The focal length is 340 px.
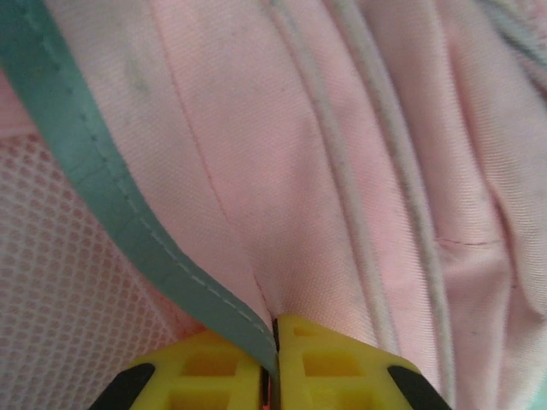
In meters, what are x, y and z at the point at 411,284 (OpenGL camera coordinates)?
(0.050, -0.026, -0.116)

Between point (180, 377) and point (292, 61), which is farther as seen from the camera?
point (292, 61)

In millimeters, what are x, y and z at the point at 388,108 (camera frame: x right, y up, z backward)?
(39, 32, -108)

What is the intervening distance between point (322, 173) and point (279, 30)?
0.139 feet

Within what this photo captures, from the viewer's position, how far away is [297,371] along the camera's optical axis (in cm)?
6.3

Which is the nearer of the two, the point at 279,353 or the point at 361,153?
the point at 279,353

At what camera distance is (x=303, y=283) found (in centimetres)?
10.3

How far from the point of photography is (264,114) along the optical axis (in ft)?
0.310

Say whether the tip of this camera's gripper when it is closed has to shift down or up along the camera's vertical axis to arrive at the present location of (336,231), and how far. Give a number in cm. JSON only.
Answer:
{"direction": "up", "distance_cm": 2.7}

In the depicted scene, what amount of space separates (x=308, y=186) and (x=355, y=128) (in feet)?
0.082

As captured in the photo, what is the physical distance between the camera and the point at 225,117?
0.091 meters

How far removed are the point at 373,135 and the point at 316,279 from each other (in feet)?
0.161

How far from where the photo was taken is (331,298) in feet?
0.341

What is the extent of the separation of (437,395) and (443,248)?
0.258 ft

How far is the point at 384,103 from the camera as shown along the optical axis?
0.108 metres

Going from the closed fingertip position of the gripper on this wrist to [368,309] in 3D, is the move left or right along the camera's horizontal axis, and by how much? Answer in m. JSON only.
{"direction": "right", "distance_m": 0.031}

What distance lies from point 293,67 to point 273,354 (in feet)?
0.247

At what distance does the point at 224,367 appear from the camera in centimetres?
7.2

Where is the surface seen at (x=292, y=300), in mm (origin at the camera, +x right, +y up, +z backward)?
(8, -28, -104)

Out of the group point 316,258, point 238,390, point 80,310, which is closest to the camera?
point 238,390

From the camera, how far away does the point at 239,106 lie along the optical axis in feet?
0.303

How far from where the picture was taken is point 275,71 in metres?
0.094

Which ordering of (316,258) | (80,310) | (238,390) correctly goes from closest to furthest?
(238,390) < (80,310) < (316,258)

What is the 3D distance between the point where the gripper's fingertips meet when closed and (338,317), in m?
0.024

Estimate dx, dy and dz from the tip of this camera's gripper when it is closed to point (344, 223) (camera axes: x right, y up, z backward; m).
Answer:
(0.023, 0.030, -0.009)

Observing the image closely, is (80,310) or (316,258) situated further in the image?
(316,258)

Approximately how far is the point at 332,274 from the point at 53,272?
0.245 feet
